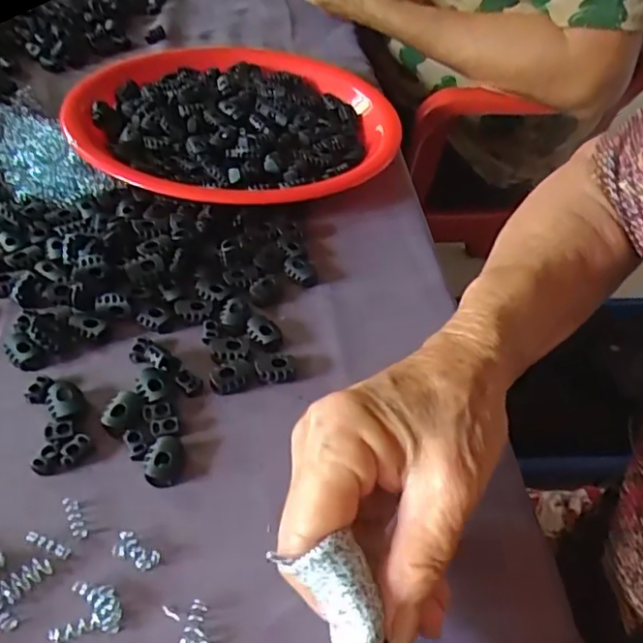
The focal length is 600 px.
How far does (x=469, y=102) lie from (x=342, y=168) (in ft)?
0.739

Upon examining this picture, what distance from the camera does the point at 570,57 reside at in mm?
529

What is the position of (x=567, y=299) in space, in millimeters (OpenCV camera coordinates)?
(121, -11, 293)

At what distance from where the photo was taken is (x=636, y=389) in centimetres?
76.1

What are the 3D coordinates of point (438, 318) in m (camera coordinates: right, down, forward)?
(0.070, -0.002, 0.360)

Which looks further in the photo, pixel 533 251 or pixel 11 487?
pixel 533 251

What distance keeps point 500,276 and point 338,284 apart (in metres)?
0.129

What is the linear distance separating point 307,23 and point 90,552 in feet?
1.895

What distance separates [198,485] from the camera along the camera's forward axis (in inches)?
10.70

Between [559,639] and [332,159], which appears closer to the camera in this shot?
[559,639]

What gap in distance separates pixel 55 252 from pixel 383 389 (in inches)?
9.86

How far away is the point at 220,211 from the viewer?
39.1cm

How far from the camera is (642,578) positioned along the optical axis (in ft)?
0.810

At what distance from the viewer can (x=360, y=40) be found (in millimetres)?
659

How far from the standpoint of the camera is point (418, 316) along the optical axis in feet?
1.190

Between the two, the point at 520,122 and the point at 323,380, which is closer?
the point at 323,380

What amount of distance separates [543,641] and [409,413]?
0.359ft

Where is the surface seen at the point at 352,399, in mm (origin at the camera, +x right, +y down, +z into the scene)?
(10, 26, 203)

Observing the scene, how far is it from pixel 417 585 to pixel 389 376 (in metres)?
0.070

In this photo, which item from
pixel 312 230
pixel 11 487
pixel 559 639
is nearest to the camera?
pixel 559 639

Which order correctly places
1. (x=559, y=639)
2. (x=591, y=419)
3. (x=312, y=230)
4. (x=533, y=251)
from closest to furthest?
(x=559, y=639), (x=533, y=251), (x=312, y=230), (x=591, y=419)

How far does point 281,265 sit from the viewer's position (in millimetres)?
377

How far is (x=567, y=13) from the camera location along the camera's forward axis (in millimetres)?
525
